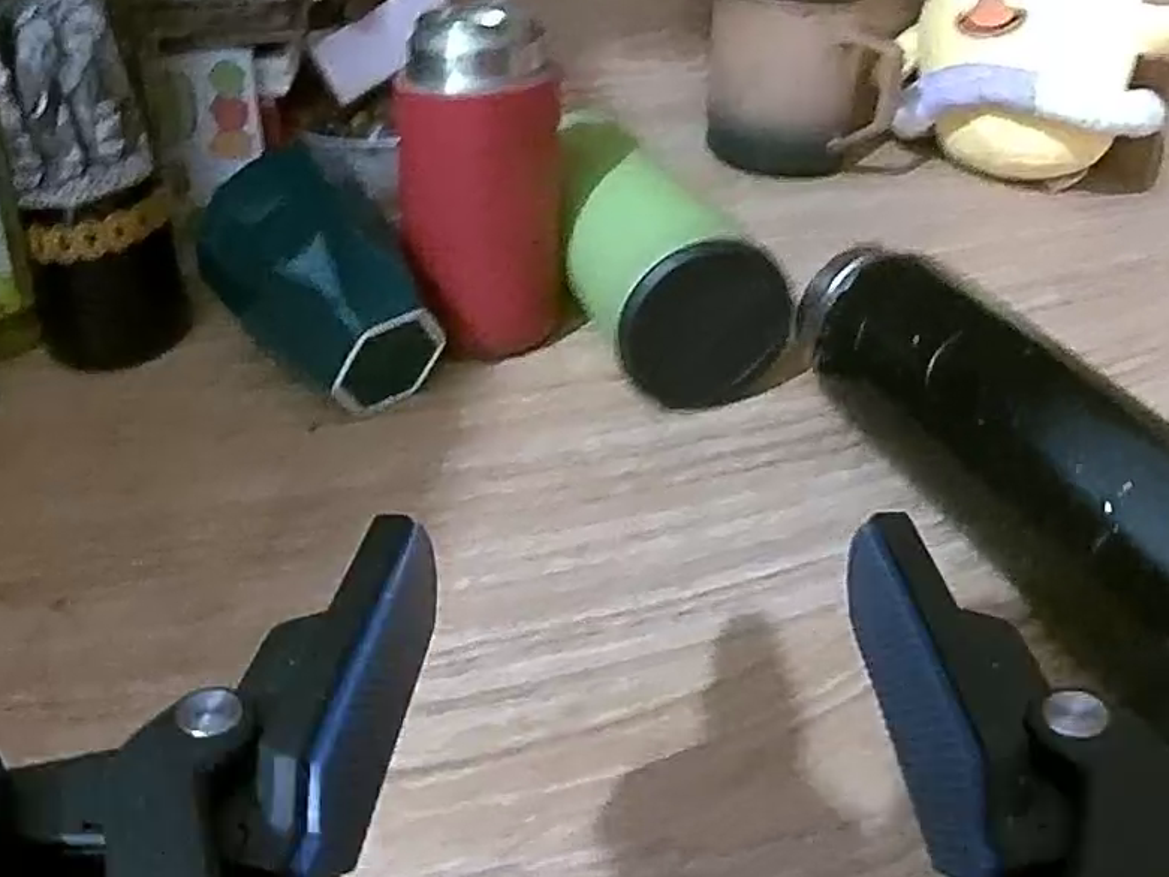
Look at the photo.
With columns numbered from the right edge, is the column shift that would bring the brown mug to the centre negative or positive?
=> Positive
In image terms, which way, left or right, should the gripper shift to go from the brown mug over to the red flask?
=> Left
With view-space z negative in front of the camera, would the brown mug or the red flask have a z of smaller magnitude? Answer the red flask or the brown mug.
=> The red flask
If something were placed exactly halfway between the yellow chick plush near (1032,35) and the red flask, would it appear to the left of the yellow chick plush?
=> Yes
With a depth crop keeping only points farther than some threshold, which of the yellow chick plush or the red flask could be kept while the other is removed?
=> The yellow chick plush
